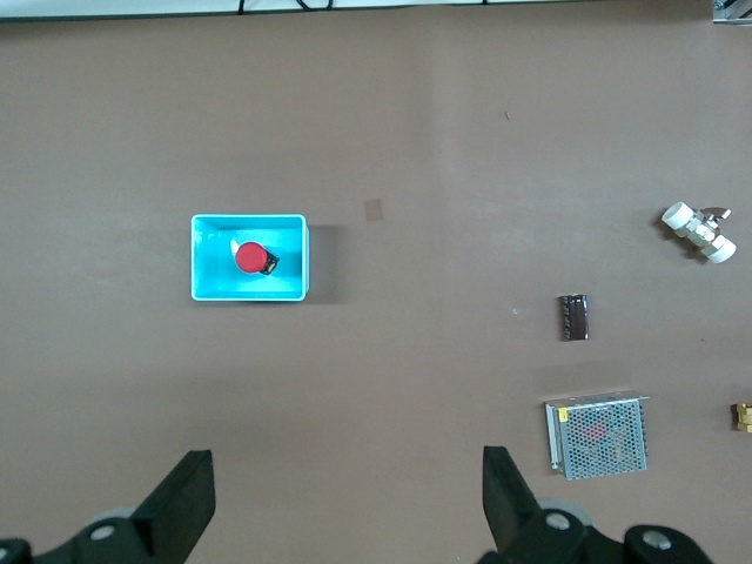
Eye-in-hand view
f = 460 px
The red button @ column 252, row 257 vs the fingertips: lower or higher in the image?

higher

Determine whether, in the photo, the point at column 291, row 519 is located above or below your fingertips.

below

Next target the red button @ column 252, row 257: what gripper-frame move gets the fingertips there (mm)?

left by 147, up by 63 and forward by 401

